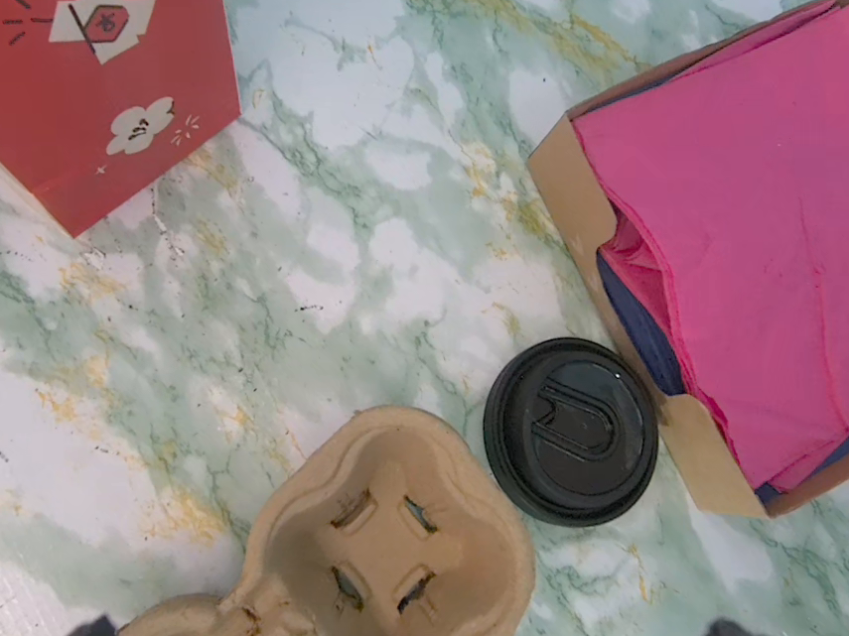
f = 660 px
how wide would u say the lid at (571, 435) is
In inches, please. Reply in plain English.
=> The lid at (571, 435) has a width of 3.5 inches.
